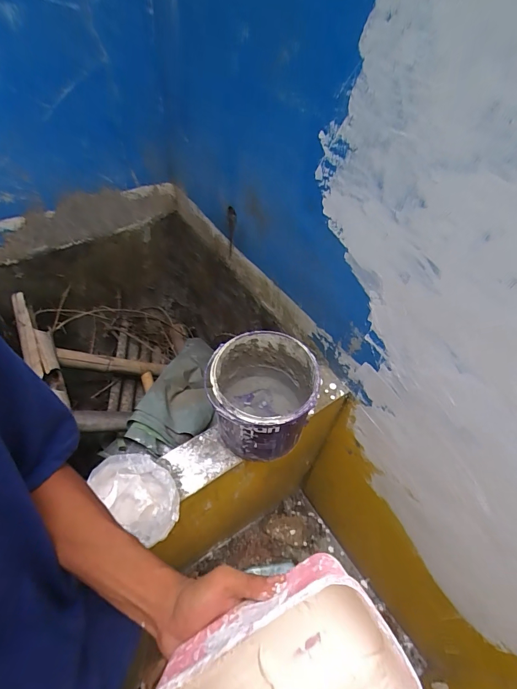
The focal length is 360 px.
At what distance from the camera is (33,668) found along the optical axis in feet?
0.989

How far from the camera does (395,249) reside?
53.3 cm

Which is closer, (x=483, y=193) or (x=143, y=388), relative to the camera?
(x=483, y=193)

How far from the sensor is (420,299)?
0.546m

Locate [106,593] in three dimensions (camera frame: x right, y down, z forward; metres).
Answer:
(-0.143, 0.235, 0.340)

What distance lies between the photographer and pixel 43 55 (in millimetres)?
800

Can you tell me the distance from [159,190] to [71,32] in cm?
41.5

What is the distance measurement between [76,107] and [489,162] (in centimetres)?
96.9

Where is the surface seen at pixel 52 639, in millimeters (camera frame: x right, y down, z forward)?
(-189, 270, 331)

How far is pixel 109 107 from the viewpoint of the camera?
0.974 meters

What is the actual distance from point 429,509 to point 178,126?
45.37 inches

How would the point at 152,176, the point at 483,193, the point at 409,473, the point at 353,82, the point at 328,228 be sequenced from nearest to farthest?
the point at 483,193
the point at 353,82
the point at 328,228
the point at 409,473
the point at 152,176

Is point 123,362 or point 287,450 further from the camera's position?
point 123,362

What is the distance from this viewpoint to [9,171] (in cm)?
89.9

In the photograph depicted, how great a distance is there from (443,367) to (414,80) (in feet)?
1.251

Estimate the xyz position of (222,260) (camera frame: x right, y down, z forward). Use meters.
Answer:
(-0.107, -0.252, 1.092)

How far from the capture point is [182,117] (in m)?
0.988

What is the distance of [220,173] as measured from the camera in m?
1.048

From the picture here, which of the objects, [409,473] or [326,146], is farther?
[409,473]

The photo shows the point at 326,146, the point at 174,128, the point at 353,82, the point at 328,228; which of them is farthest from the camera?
the point at 174,128

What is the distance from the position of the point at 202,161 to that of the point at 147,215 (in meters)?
0.248

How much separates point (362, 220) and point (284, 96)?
0.810 feet

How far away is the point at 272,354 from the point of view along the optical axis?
2.328 ft
